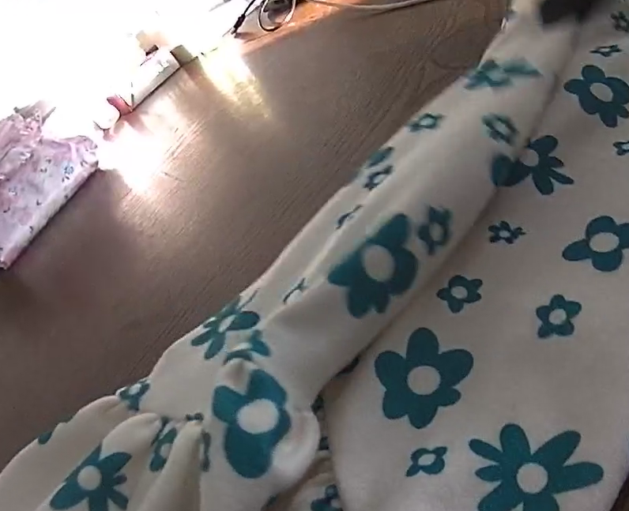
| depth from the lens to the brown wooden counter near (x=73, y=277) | 15.6 inches |
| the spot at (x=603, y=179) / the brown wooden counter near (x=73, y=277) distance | 13.5 inches |
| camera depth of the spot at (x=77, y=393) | 10.9 inches |
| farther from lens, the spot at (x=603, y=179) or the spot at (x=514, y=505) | the spot at (x=603, y=179) |
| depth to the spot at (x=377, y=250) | 7.4 inches |
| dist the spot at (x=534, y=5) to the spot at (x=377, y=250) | 7.0 inches |
